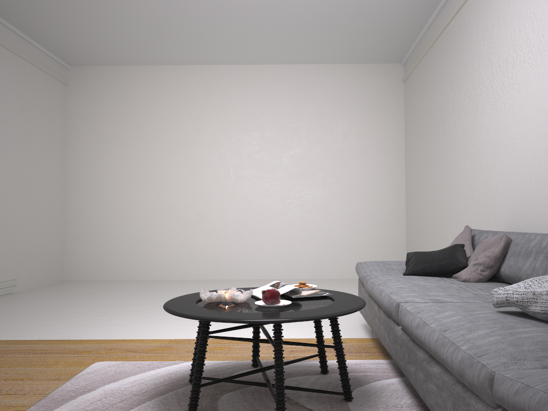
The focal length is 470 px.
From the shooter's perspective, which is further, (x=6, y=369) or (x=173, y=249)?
(x=173, y=249)

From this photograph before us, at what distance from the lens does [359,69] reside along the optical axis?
7.12 metres

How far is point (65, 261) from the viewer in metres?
7.03

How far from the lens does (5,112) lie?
5609 mm

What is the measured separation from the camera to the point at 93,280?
22.9ft

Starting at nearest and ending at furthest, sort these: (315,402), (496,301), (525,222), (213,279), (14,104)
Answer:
(496,301) → (315,402) → (525,222) → (14,104) → (213,279)

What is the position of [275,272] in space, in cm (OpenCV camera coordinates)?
(-25, 99, 701)

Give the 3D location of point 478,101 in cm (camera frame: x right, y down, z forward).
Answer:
(166, -93, 423)

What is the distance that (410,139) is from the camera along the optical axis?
6752 mm

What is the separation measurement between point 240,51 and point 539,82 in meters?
4.37

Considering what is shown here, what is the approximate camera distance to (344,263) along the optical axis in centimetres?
701

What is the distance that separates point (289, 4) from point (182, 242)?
3.68 meters

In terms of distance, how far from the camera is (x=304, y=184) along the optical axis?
7.06m

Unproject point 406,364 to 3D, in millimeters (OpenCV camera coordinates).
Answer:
(504, 701, 2103)

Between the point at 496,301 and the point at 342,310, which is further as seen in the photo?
the point at 342,310

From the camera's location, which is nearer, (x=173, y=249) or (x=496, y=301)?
(x=496, y=301)

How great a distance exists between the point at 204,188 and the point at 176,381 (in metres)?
4.87

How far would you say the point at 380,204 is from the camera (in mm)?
7046

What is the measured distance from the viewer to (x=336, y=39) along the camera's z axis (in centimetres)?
618

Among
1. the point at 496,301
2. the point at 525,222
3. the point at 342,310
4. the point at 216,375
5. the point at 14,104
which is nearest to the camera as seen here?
the point at 496,301

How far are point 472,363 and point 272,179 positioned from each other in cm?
587

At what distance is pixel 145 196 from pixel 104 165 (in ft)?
2.51

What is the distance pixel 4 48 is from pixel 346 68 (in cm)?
449
